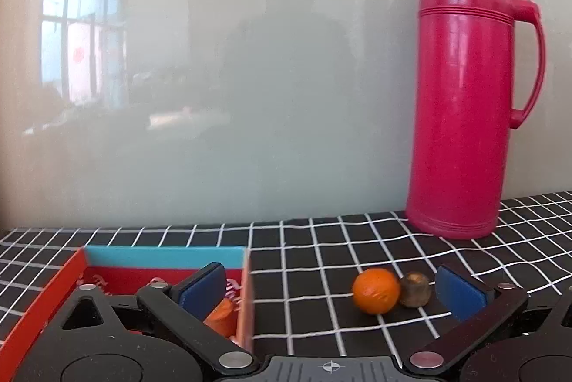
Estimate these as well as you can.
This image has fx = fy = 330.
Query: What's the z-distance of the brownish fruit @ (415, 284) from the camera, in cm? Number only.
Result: 26.9
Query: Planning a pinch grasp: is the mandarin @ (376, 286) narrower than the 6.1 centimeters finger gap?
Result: Yes.
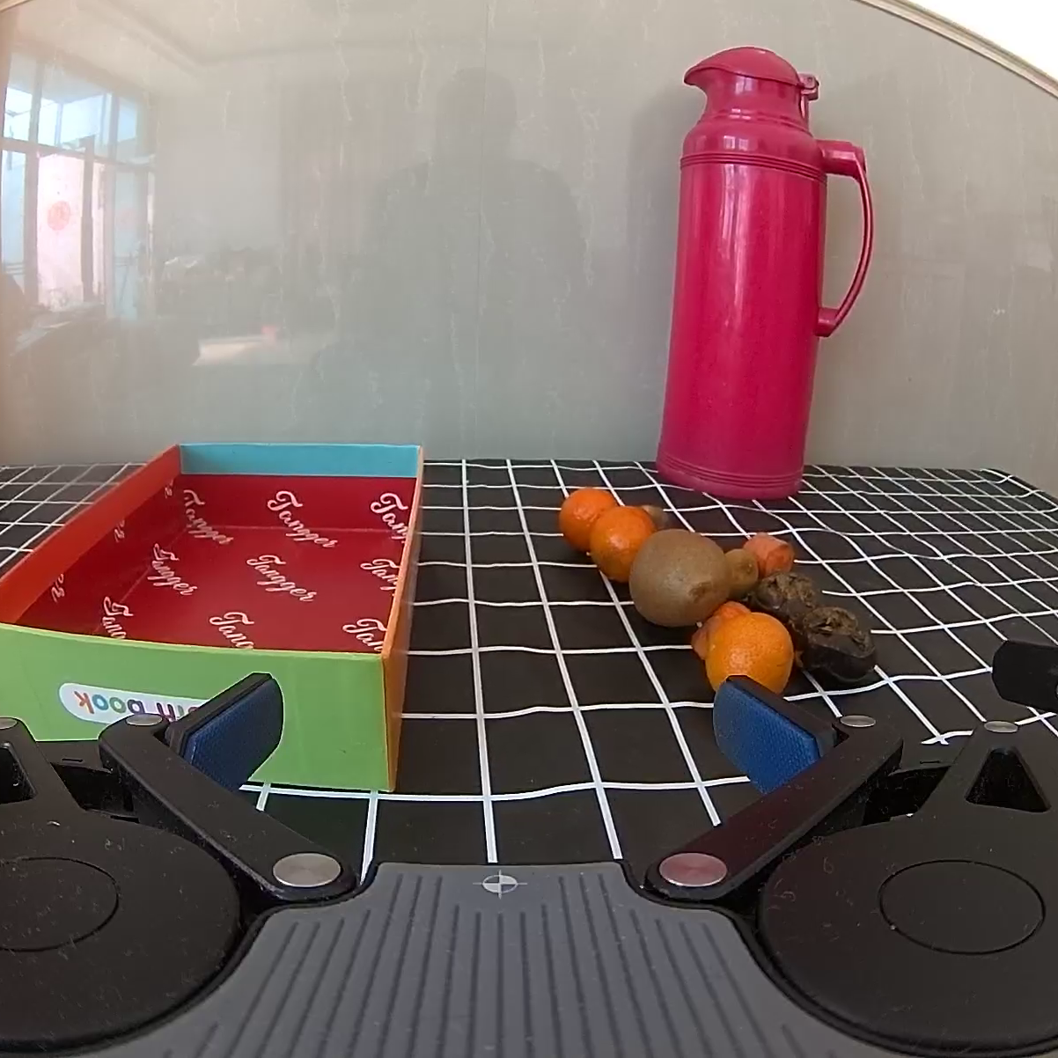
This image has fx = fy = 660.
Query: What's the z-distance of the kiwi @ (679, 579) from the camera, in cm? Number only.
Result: 29.5
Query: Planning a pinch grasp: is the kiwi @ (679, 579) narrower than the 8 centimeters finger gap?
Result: Yes.
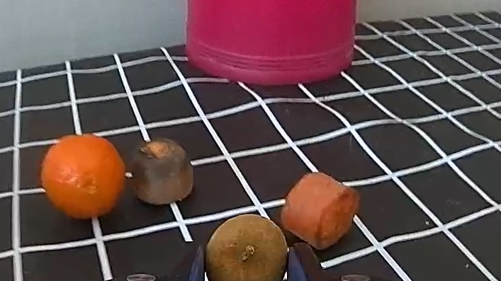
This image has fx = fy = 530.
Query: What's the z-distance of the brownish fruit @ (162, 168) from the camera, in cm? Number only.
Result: 24.8
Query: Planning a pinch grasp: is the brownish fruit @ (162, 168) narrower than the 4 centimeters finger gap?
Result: Yes.
